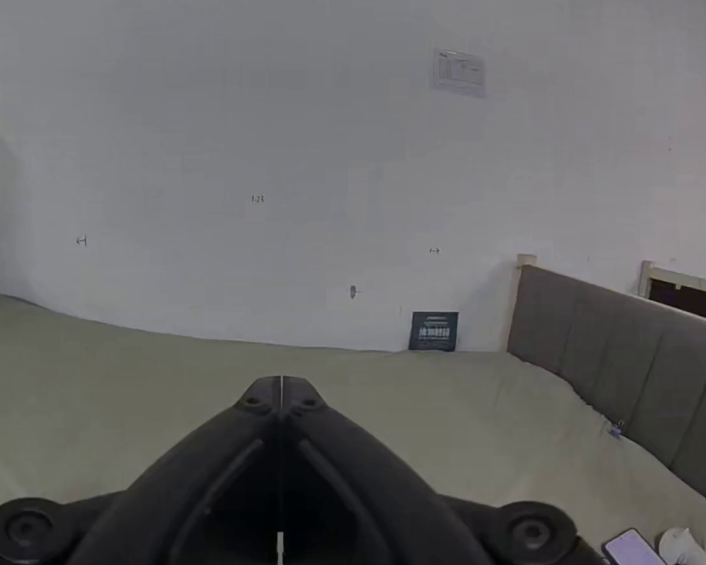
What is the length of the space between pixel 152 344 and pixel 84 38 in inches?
45.40

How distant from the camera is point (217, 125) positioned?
40.99 inches

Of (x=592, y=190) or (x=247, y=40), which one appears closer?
(x=247, y=40)

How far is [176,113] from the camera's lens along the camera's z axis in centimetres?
100.9

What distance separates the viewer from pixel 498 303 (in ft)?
4.299

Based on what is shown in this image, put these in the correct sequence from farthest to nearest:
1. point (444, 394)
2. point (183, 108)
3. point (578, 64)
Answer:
point (578, 64) > point (183, 108) > point (444, 394)

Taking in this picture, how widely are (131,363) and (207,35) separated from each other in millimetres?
1076

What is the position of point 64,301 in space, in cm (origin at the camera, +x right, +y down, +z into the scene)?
(-104.6, 11.4, 106.6)

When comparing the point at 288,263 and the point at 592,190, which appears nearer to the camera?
the point at 288,263

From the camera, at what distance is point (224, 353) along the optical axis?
40.45 inches

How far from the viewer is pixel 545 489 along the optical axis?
548 mm

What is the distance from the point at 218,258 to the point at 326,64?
2.427 feet

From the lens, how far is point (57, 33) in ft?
2.762

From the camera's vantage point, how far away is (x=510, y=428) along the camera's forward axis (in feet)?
2.459

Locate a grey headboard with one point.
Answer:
[671,369]

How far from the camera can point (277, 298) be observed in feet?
3.882

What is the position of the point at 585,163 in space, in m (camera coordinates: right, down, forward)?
(0.965, -0.430, 1.264)

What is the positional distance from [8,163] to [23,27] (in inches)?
23.76
